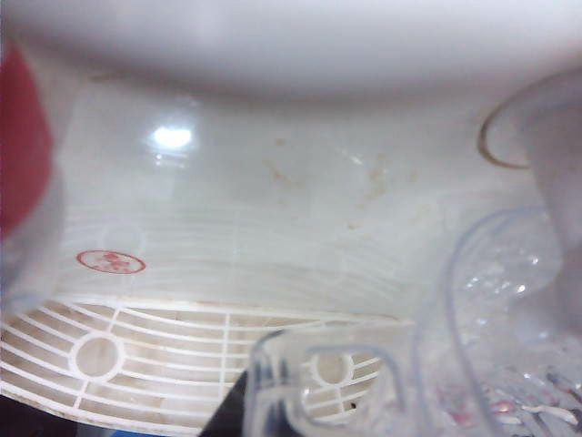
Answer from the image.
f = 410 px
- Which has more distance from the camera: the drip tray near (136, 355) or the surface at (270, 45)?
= drip tray near (136, 355)
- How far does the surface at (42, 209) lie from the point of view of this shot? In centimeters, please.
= 13.2
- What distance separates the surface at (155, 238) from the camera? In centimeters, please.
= 15.0
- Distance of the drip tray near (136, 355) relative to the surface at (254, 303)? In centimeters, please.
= 6.2
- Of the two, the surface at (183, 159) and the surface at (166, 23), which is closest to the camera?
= surface at (166, 23)
